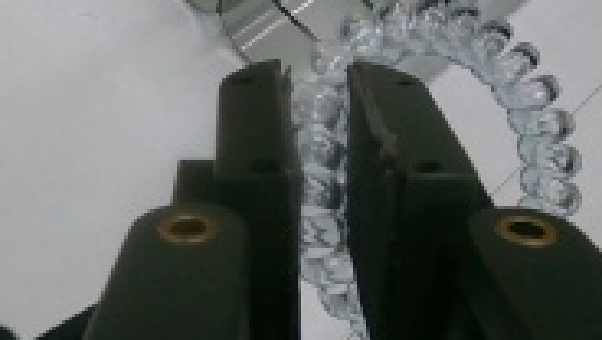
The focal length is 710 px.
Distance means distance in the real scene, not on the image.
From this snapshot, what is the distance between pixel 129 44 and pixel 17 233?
3.37 inches

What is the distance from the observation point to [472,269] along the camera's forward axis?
7.9 centimetres

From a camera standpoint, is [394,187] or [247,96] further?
[247,96]

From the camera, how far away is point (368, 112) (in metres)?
0.107

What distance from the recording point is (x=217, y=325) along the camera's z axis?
0.065m

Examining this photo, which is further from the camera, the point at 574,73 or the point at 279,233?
the point at 574,73

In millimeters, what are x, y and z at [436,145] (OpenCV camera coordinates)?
(18, -3, 96)

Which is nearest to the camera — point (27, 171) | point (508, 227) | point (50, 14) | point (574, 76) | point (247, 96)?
point (508, 227)

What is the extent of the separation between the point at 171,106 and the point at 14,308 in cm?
9.2

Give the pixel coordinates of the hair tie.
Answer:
(489, 80)

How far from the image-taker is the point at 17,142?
0.810 ft

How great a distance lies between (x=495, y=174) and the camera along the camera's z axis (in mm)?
283

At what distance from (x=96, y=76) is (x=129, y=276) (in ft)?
0.678

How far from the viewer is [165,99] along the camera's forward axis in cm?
26.6

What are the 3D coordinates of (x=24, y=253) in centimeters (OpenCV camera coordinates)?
(-9.2, 2.8, 23.2)

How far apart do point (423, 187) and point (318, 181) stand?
1.41 inches

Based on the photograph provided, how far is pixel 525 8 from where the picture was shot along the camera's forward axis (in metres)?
0.322

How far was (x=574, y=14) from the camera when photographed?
32.8cm
